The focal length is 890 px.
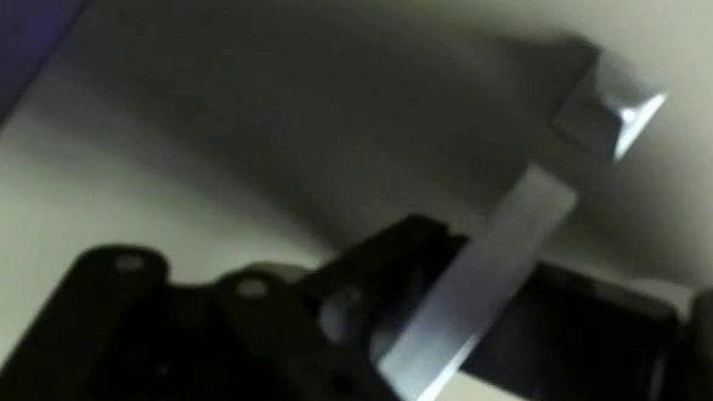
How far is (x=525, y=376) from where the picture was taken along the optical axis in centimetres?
15.0

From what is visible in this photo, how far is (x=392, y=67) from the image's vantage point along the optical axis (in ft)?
0.604

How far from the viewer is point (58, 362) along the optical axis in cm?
10.3

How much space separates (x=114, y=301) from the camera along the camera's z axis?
0.383 ft

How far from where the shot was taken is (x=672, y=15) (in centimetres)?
18.0

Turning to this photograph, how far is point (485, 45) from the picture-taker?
0.183 meters

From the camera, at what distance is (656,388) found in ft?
0.458

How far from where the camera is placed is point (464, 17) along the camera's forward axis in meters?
0.183

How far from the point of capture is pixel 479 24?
183mm
